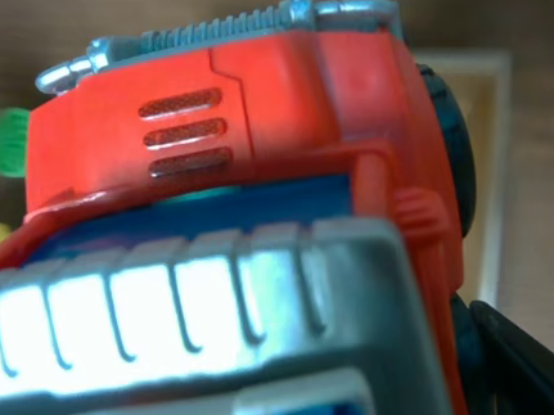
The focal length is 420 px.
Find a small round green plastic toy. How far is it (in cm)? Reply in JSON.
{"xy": [10, 121], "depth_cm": 29.8}
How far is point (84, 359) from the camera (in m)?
0.053
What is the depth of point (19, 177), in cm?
32.2
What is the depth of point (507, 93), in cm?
24.3
